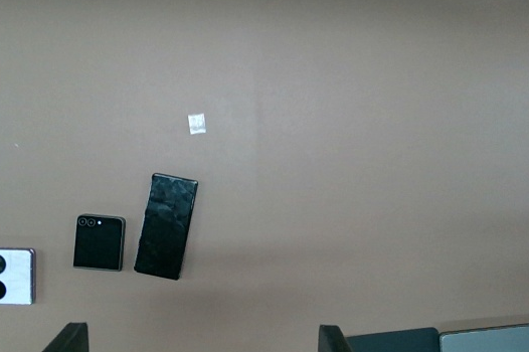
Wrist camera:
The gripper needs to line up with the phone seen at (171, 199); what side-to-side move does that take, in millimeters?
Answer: 80 to the left
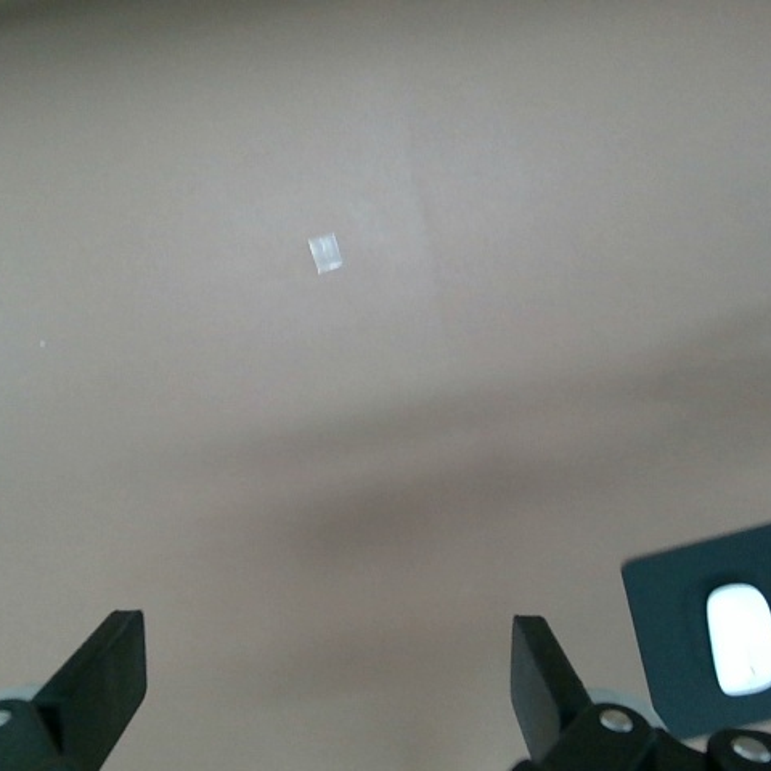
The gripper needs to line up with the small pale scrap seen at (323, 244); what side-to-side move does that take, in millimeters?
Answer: 32 to the left
